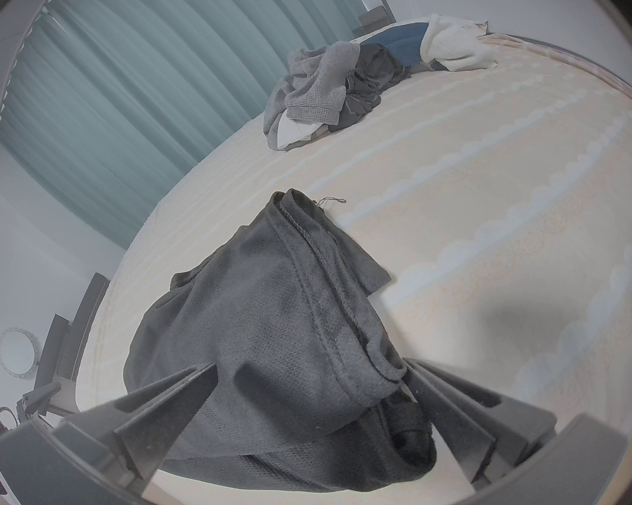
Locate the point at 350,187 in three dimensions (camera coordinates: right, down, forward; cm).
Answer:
(3.3, -6.3, 18.8)

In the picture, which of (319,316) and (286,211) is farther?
(286,211)

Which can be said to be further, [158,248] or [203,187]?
[203,187]

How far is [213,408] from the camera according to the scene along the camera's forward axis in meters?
0.092

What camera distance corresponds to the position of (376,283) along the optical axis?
0.113 meters

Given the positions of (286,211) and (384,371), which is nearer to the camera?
(384,371)

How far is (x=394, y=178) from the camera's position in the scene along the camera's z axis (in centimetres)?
16.7

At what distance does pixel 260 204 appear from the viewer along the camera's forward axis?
259mm

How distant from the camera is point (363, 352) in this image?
0.077 m

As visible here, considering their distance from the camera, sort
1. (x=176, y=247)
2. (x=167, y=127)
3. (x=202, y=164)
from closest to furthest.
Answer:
(x=176, y=247) < (x=202, y=164) < (x=167, y=127)

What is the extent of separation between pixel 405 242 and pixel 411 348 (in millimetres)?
68

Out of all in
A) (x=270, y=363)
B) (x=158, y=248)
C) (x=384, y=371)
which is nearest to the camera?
(x=384, y=371)

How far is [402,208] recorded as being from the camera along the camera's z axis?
5.70 inches

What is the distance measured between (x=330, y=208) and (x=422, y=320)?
124mm

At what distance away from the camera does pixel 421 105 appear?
0.736 ft

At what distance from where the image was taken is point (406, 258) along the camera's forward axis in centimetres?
12.1

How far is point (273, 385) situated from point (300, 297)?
0.050m

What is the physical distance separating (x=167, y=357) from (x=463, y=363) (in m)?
0.205

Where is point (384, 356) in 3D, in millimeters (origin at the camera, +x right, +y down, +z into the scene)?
(30, 44, 77)

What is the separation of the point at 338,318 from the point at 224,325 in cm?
8.1

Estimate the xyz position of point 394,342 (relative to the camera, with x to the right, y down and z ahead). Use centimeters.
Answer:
(4.3, 4.7, 9.6)

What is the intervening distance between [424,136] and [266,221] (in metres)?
0.186

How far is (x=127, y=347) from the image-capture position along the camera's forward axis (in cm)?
25.6
